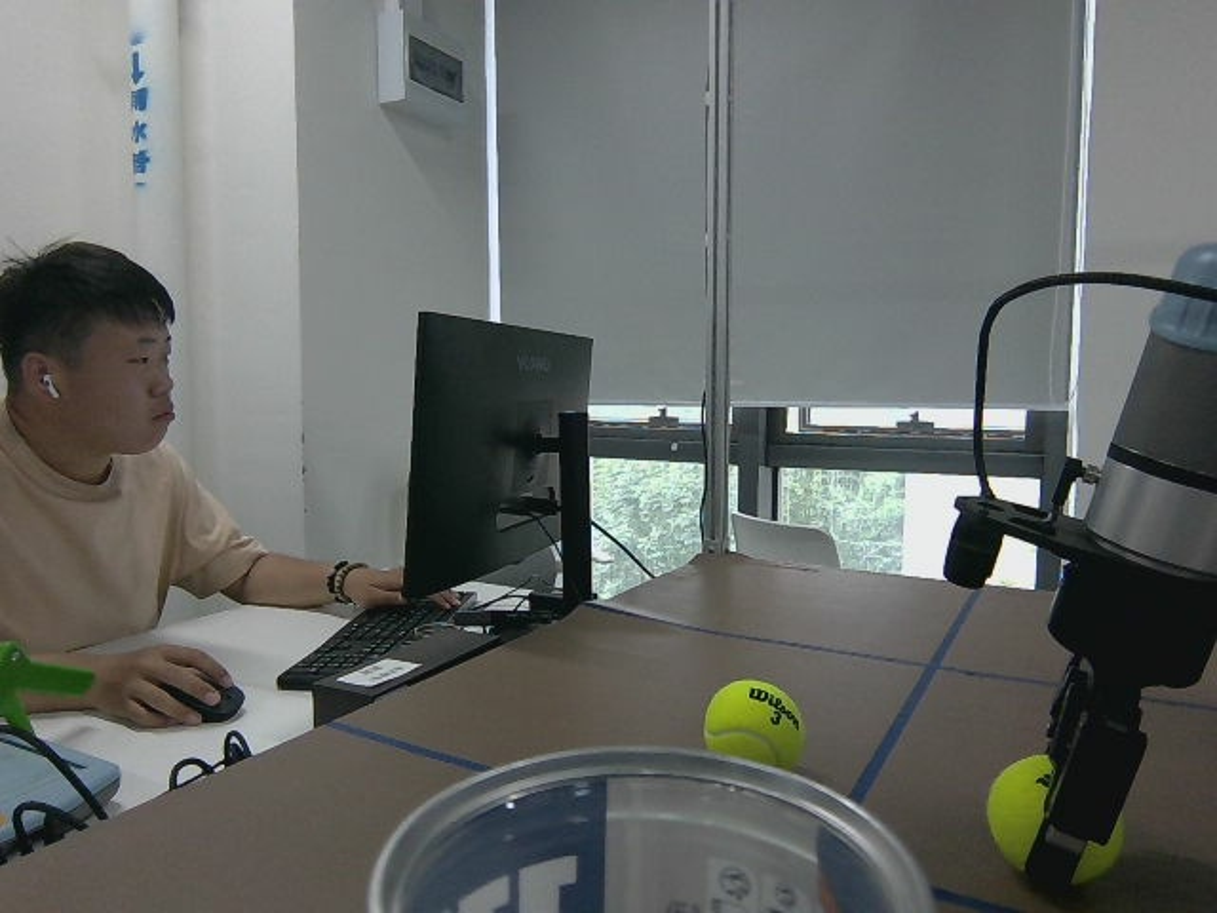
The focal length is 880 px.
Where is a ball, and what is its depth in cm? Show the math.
Pixel: (753, 721)
Edges: (708, 709), (802, 731)
Span in pixels = √((802 - 708)² + (731 - 709)²) = 97 px
Real span ≈ 6.5 cm
Depth = focal length × real span / span in pixels = 880 × 6.5 / 97 = 59.0 cm
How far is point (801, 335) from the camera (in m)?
2.56
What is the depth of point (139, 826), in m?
0.54
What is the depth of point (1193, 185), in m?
2.06
